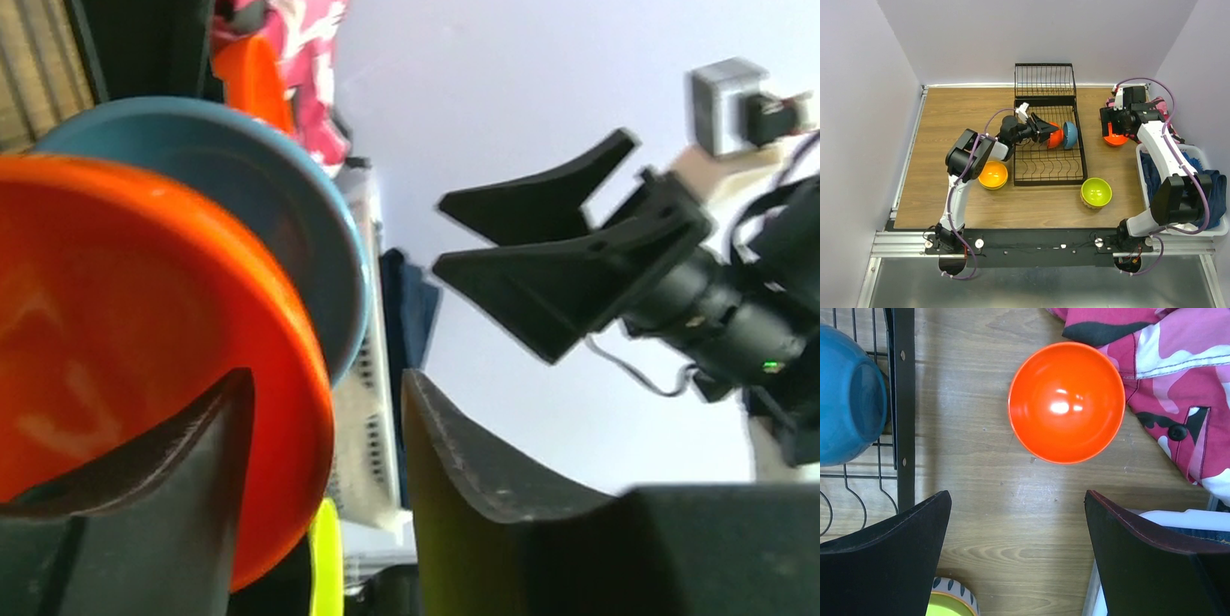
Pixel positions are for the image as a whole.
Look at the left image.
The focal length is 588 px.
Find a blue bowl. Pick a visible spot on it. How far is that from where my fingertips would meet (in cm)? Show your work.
Where the fingertips would meet: at (326, 382), depth ≈ 14.9 cm
Blue bowl: at (273, 197), depth ≈ 17.5 cm
Forward = object depth - fingertip depth = 17.5 - 14.9 = 2.6 cm
Right of the fingertips ≈ -1.7 cm
Down from the fingertips ≈ -5.2 cm
Straight-line distance = √(forward² + right² + down²) = √(2.6² + (-1.7)² + (-5.2)²) = 6.1 cm
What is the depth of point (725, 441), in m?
0.775
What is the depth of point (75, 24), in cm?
20.7
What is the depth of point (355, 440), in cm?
53.8
